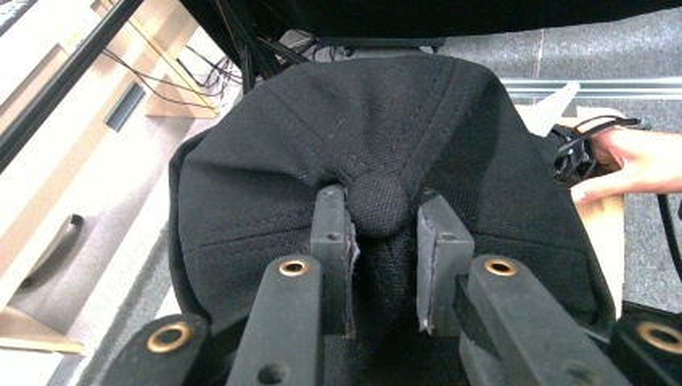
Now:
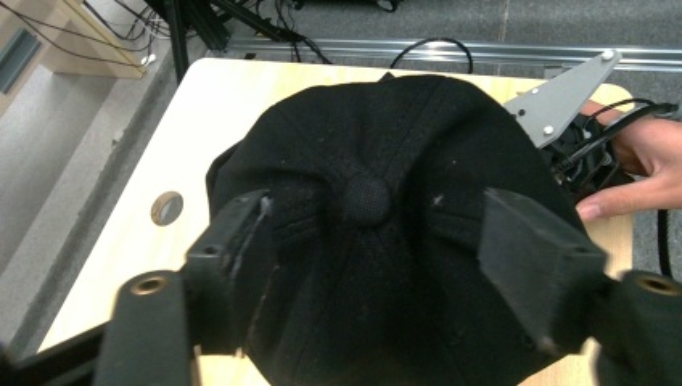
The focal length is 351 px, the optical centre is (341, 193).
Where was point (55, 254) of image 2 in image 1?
[140, 265]
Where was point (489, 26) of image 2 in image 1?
[524, 64]
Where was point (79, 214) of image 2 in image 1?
[161, 232]
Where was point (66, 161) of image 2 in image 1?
[152, 187]
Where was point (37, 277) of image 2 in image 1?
[126, 284]
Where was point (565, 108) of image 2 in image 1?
[545, 121]
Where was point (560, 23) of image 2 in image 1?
[593, 59]
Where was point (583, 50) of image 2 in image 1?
[615, 82]
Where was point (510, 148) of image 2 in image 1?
moved
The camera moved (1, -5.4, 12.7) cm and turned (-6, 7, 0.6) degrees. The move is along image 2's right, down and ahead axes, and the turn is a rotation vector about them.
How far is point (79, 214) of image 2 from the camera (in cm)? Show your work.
In image 1: (161, 232)
Lens distortion: small
Corrected for the turn = (161, 232) rotated by (6, -7, -0.6) degrees = (105, 199)
Disparity in x = 105 - 79 = 26 px
Pixels from centre = 105 - 341 = -236 px
Depth = (focal length × move right - pixels from centre × move ahead) / disparity = (351 × 1 - (-236) × 12.7) / 26 = (351 - (-2997.2)) / 26 = 3348.2 / 26 = 128.8 cm
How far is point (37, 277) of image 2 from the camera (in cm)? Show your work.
In image 1: (126, 284)
Lens distortion: small
Corrected for the turn = (126, 284) rotated by (6, -7, -0.6) degrees = (69, 254)
Disparity in x = 69 - 37 = 32 px
Pixels from centre = 69 - 341 = -272 px
Depth = (focal length × move right - pixels from centre × move ahead) / disparity = (351 × 1 - (-272) × 12.7) / 32 = (351 - (-3454.4)) / 32 = 3805.4 / 32 = 118.9 cm
